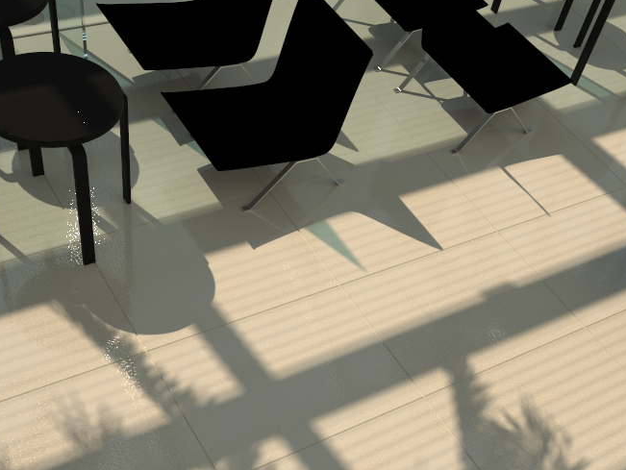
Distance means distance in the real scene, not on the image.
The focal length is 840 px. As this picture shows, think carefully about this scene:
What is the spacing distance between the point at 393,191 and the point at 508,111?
1308mm

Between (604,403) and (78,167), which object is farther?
(604,403)

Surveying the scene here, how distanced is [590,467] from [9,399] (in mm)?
2793

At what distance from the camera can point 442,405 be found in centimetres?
412

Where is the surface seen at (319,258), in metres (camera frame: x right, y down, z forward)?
(0.04, 0.13, 4.74)

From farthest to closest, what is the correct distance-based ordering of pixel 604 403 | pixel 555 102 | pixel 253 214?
pixel 555 102 > pixel 253 214 > pixel 604 403

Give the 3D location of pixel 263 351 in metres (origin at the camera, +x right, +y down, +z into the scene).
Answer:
(-0.25, 0.58, 4.20)

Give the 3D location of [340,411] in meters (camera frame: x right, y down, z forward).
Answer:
(0.14, 0.85, 4.00)

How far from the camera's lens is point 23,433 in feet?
12.0

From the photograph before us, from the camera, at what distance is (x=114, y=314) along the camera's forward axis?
423cm

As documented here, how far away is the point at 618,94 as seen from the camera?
6424mm

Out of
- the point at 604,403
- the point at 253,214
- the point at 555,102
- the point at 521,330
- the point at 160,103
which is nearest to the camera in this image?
the point at 604,403

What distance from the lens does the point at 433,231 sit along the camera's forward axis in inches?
199

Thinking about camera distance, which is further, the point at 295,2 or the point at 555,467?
the point at 295,2

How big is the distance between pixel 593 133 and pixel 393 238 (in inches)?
77.6

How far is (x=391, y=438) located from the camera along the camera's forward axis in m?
3.93

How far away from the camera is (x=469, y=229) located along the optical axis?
5.10 meters

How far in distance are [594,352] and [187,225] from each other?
2.36 m

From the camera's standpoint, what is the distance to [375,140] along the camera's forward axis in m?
5.58

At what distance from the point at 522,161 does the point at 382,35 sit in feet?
5.03

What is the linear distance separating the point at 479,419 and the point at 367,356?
2.14 feet

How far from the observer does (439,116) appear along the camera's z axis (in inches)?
231

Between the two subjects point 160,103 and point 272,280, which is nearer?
point 272,280
